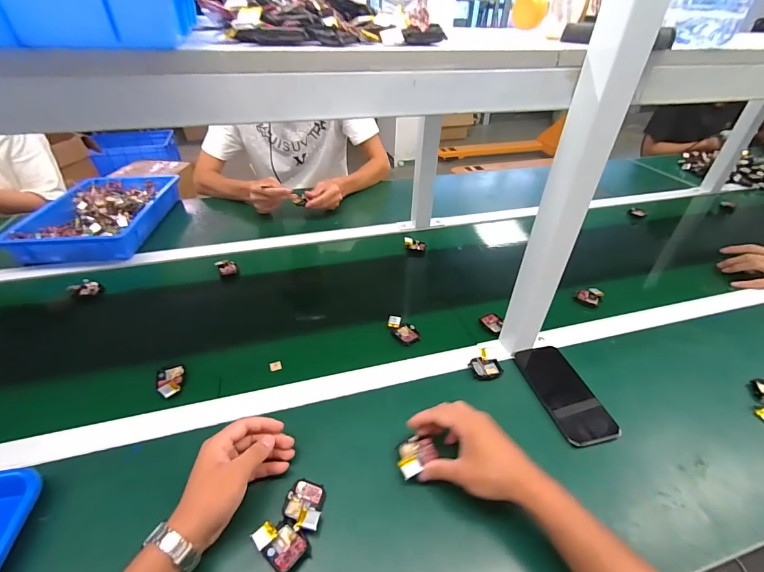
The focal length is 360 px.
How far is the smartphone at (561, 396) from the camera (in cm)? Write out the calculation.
Edge pixels: (526, 350), (599, 443)
Physical size parallel to the image plane: about 17.5 cm
Apparent size = sqrt((599 - 526)^2 + (443 - 350)^2) = 118 px
Distance = focal length * physical size / apparent size = 360 * 17.5 / 118 = 53.4 cm
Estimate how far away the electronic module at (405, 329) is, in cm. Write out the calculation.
Edge pixels: (387, 320), (419, 340)
Physical size parallel to the image plane: about 6.5 cm
Apparent size = sqrt((419 - 387)^2 + (340 - 320)^2) = 38 px
Distance = focal length * physical size / apparent size = 360 * 6.5 / 38 = 61.6 cm
